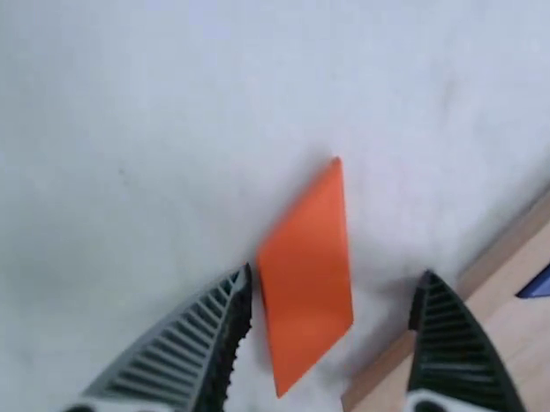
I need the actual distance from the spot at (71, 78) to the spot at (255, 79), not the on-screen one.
47 mm
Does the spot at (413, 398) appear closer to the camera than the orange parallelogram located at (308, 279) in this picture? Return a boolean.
True
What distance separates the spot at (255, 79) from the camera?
101 mm
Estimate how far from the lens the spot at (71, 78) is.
101 mm
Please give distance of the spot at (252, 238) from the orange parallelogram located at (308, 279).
19 mm
